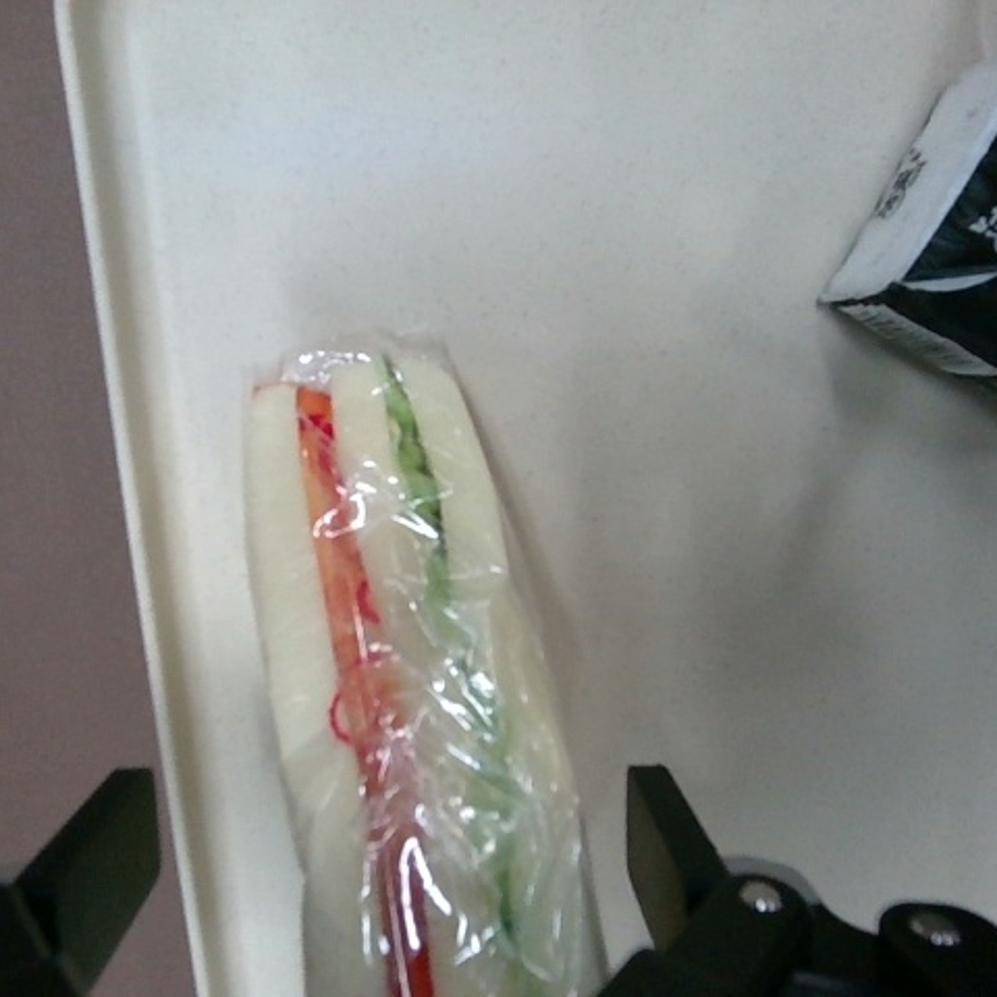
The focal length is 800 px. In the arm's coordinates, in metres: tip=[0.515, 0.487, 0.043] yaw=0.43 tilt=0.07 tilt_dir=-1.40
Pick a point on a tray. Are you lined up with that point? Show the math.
Tray: pixel (779, 528)
Spot straight below the gripper: (399, 774)
Offset right in the picture ≈ 0.090 m
Offset up in the picture ≈ 0.036 m
Picture right, in the arm's axes = (cos(yaw), sin(yaw)) = (cos(0.43), sin(0.43)) = (0.909, 0.417)
Picture up, in the arm's axes = (-sin(yaw), cos(yaw)) = (-0.417, 0.909)
Move = offset right × picture right + offset up × picture up = 0.090 × (0.909, 0.417) + 0.036 × (-0.417, 0.909) = (0.067, 0.070) m
Target = tip + move = (0.515, 0.487) + (0.067, 0.070) = (0.582, 0.557) m
Length of the move = √(0.067² + 0.070²) = 0.097 m
Lined up (within 0.02 m)? 0.097 ≥ 0.02, so no
